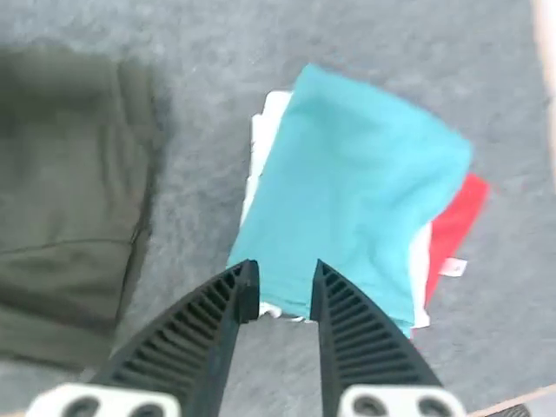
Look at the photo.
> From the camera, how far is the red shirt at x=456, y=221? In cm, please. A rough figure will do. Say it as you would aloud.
thirty-one centimetres
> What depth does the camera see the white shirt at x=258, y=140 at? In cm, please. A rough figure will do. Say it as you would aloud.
thirty centimetres
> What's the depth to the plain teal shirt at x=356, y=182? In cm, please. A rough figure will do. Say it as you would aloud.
twenty-eight centimetres
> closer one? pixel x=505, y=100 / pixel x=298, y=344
pixel x=298, y=344
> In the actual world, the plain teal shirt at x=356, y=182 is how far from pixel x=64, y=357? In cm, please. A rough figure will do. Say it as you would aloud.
twenty-three centimetres
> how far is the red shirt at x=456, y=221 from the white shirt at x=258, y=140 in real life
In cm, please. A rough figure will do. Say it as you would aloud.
seventeen centimetres
